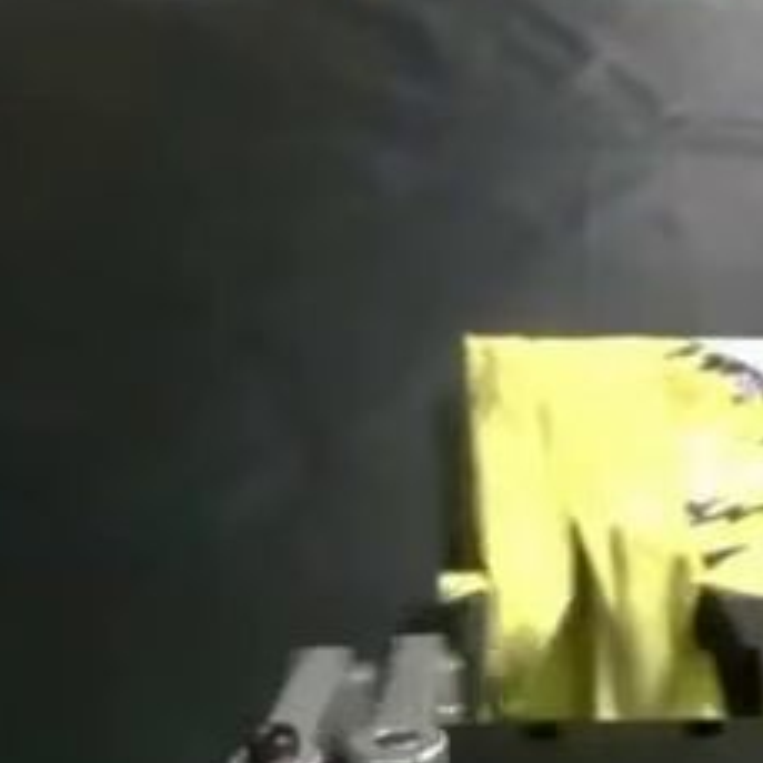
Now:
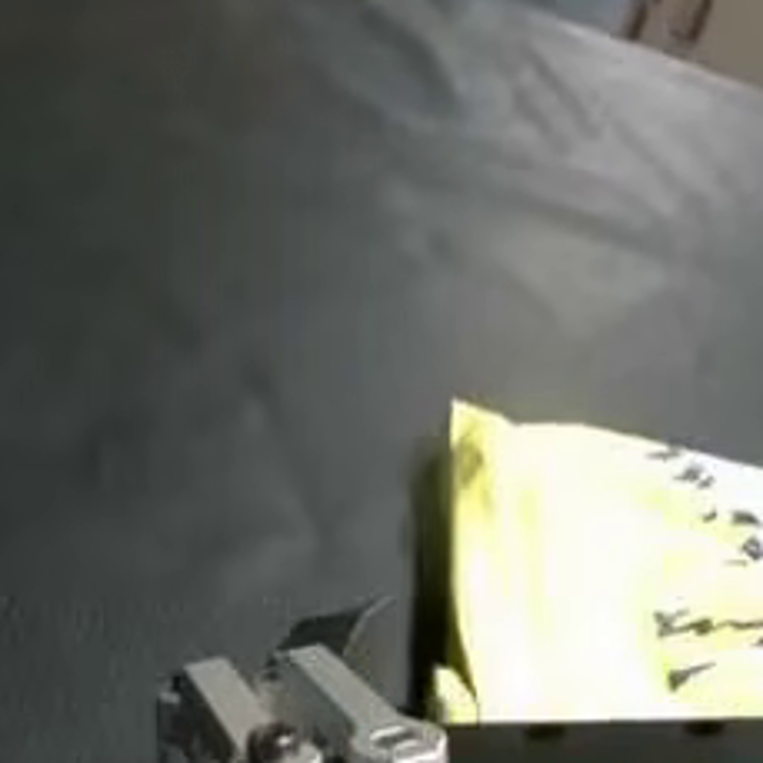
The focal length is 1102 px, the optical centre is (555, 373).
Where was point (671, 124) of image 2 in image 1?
[672, 31]
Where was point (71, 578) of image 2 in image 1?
[103, 535]
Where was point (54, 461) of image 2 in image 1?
[86, 445]
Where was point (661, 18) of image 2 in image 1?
out of view
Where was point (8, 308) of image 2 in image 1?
[43, 330]
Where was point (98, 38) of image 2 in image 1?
[112, 91]
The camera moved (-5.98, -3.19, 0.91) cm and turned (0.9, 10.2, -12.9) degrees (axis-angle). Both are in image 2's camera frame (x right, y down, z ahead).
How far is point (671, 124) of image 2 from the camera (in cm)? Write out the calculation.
Same point in image 1: (672, 31)
Lens distortion: small
With the camera's turn undone = (672, 31) rotated by (-0.9, -10.2, 12.9) degrees = (547, 65)
Disparity in x = 547 − 671 = -124 px
Pixels from centre = 547 − 555 = -8 px
Depth = (focal length × move right − pixels from centre × move ahead) ÷ disparity = (1102 × (-5.98) − (-8) × 0.91) ÷ (-124) = (-6589.96 − (-7.28)) ÷ (-124) = -6582.68 ÷ (-124) = 53.1 cm
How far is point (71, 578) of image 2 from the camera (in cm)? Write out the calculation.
Same point in image 1: (103, 535)
Lens distortion: small
With the camera's turn undone = (103, 535) rotated by (-0.9, -10.2, 12.9) degrees = (-177, 430)
Disparity in x = -177 − 71 = -248 px
Pixels from centre = -177 − 555 = -732 px
Depth = (focal length × move right − pixels from centre × move ahead) ÷ disparity = (1102 × (-5.98) − (-732) × 0.91) ÷ (-248) = (-6589.96 − (-666.12)) ÷ (-248) = -5923.84 ÷ (-248) = 23.9 cm
